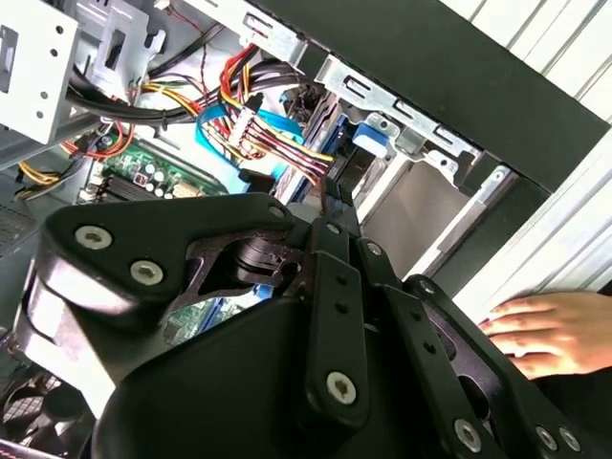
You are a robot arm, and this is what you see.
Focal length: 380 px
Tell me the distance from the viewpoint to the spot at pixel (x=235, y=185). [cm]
Around 35.9 cm.
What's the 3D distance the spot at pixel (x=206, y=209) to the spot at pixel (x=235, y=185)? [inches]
I get 10.5 in.
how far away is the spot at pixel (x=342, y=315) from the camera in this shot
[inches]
3.2 in.
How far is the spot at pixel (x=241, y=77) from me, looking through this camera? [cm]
Its depth is about 25.5 cm.
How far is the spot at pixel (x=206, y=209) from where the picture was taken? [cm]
Around 9.7 cm.
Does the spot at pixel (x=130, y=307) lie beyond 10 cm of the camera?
no
